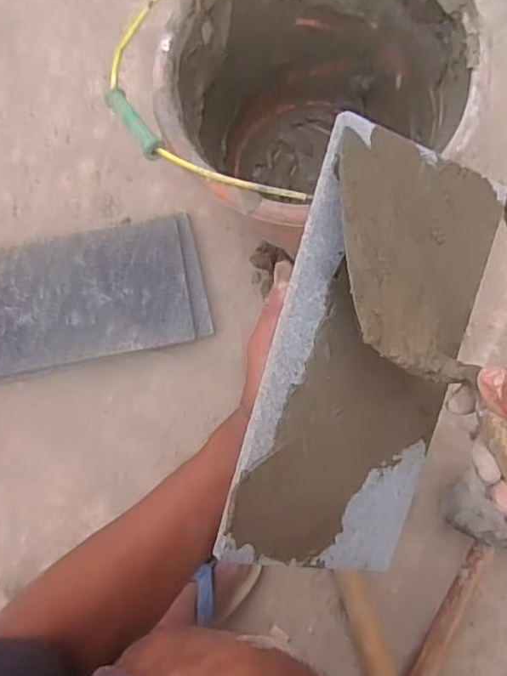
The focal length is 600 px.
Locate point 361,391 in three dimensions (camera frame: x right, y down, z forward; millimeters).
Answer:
(74, 39, 415)

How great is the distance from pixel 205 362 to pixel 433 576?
1.107 feet

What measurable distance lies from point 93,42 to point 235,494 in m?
0.642

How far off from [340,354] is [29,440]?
0.443m

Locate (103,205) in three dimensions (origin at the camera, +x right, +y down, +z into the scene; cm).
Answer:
(-18.6, -15.9, 73.8)

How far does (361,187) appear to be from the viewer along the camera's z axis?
370mm

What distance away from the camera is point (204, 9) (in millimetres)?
568

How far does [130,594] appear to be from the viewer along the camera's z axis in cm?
37.4

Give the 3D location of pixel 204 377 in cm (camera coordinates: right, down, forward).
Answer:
(-5.8, 4.8, 68.7)

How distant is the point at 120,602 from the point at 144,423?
0.324 meters

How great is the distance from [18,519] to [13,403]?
0.446 ft

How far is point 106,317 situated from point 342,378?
35.8cm

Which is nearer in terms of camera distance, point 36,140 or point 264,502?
point 264,502

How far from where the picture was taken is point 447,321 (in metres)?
0.429

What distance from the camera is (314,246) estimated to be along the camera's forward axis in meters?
0.388

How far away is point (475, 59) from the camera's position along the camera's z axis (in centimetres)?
52.4

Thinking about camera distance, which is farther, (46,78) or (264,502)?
(46,78)

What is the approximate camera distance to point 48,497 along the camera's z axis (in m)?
0.671

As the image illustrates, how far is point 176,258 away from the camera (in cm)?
68.6

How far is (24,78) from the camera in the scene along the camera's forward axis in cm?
77.6
